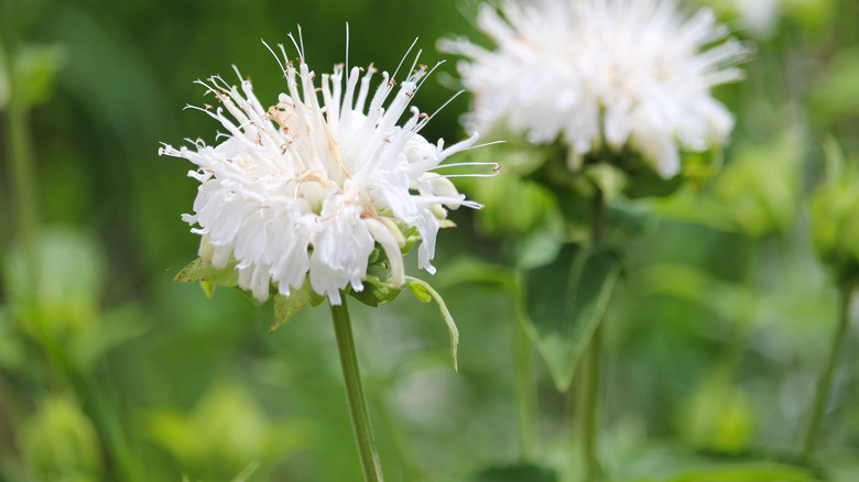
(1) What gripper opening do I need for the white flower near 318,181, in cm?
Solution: 5.5
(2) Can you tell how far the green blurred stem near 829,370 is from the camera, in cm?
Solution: 32.0
